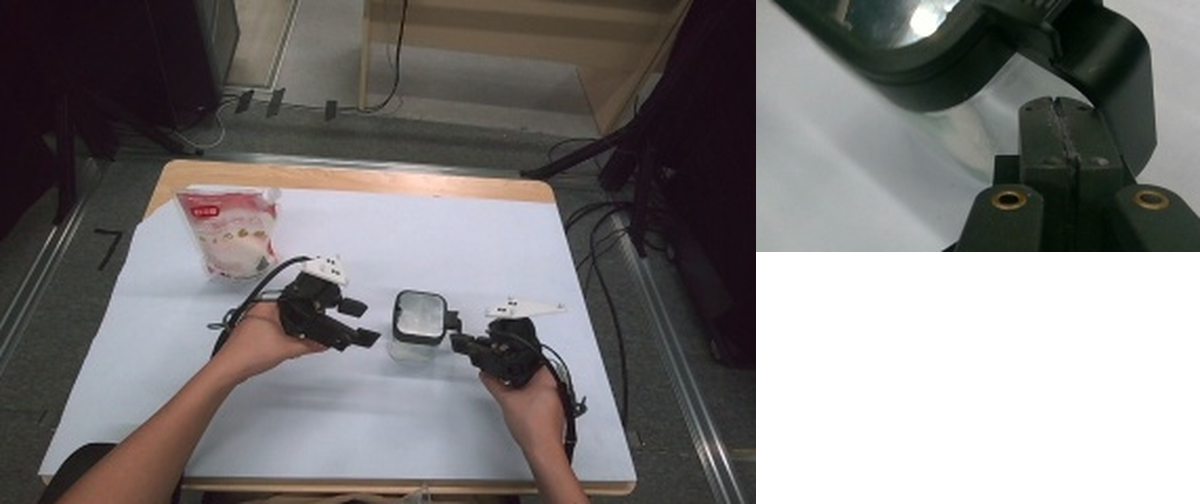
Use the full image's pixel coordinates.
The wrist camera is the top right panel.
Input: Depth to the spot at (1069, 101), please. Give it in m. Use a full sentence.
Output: From where the picture was taken, the spot at (1069, 101) is about 0.104 m away.
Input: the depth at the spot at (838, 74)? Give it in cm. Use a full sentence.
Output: The z-distance from the camera to the spot at (838, 74) is 21.1 cm.
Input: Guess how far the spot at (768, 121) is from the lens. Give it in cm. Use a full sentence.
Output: From the viewpoint of this photo, the spot at (768, 121) is 21.3 cm away.
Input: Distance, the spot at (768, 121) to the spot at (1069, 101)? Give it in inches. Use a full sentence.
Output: The spot at (768, 121) and the spot at (1069, 101) are 6.5 in apart.
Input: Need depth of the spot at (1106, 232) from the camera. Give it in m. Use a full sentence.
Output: The spot at (1106, 232) has a depth from the camera of 0.075 m.
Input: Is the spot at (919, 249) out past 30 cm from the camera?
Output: no
